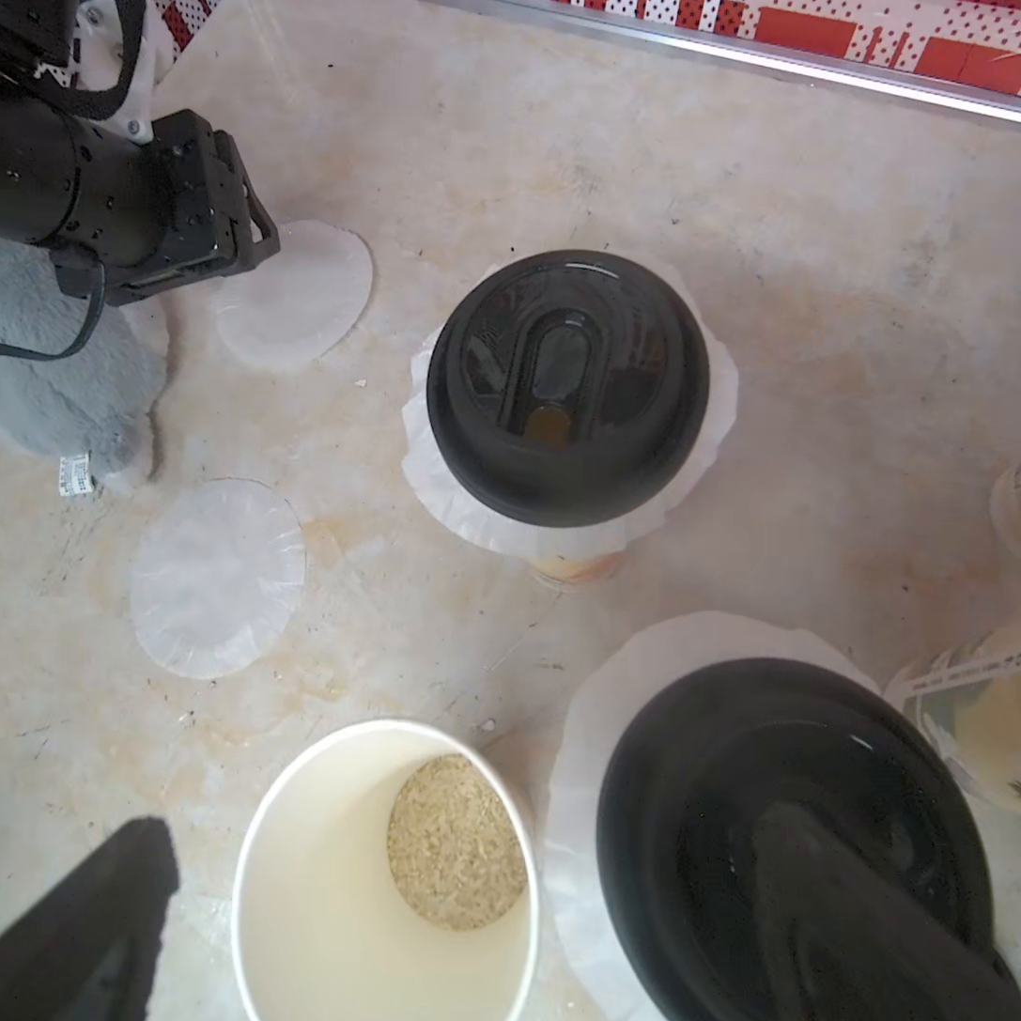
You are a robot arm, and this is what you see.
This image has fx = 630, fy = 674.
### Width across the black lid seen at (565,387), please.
0.087 meters.

